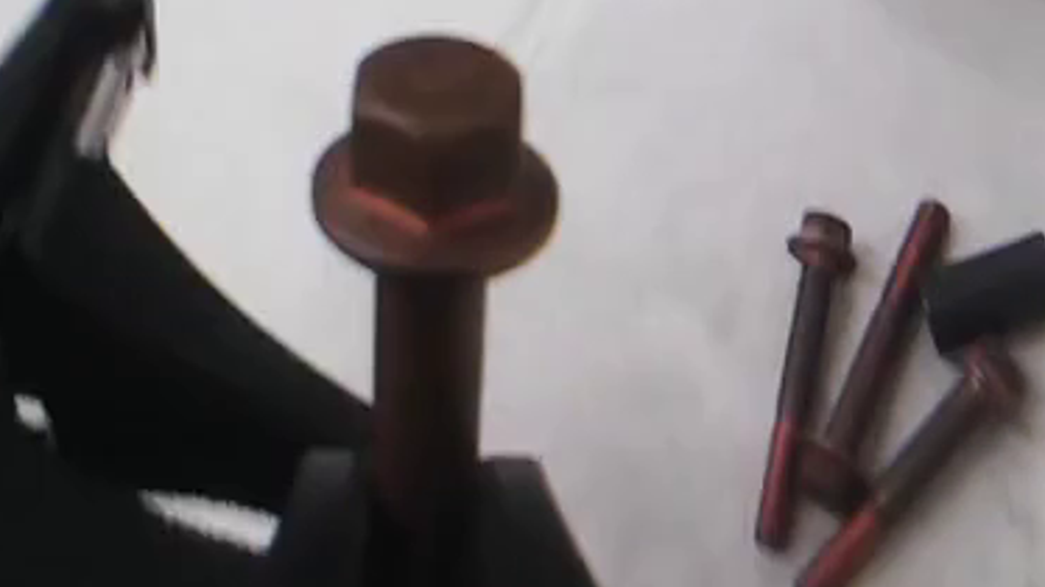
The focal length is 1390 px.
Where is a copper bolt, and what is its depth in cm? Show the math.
Pixel: (834, 479)
Edge pixels: (823, 503), (918, 208)
Size in pixels = √((918 − 823)² + (503 − 208)²) = 310 px
Physical size ≈ 7.8 cm
Depth = focal length × physical size / size in pixels = 1390 × 7.8 / 310 = 35.0 cm
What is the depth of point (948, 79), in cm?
36.7
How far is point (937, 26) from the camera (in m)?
0.375
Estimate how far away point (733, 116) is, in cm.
39.6
